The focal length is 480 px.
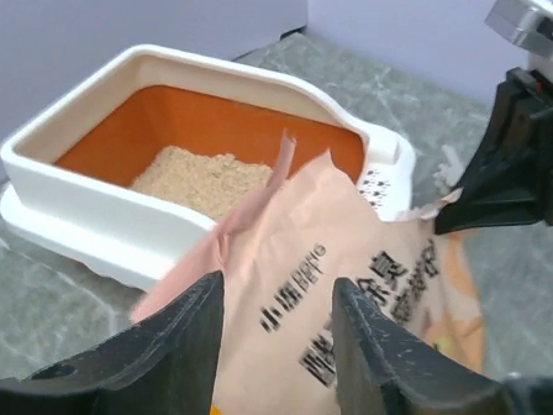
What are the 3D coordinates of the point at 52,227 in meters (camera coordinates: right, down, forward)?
(-0.209, 0.019, 0.458)

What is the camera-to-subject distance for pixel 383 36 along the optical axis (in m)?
0.895

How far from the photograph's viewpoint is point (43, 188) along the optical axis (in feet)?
1.464

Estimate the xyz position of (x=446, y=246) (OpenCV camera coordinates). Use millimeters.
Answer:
(135, 31, 377)

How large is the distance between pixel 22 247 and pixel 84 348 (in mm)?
179

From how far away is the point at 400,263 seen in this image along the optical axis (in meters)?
0.321

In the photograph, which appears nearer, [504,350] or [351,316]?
[351,316]

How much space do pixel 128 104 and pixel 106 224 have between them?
9.43 inches

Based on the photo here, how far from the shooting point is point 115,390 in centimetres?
6.3

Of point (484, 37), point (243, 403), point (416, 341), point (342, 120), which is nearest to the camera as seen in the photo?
point (416, 341)

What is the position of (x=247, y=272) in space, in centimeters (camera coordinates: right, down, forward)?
(-1.6, 3.6, 27.0)

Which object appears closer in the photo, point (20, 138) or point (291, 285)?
point (291, 285)

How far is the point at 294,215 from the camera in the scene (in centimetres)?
30.2

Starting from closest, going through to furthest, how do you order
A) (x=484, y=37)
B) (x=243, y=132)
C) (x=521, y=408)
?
(x=521, y=408) → (x=243, y=132) → (x=484, y=37)

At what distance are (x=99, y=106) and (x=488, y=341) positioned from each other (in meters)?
0.504

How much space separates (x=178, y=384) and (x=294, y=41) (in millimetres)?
934

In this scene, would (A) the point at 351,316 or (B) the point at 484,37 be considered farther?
(B) the point at 484,37

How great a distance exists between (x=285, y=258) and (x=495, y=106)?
191 mm

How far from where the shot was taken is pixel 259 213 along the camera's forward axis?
29.3cm

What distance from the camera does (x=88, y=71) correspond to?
71.1 centimetres

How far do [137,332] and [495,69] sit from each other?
0.826 meters

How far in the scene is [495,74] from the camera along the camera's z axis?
0.787 meters

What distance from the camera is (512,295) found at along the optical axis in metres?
0.524
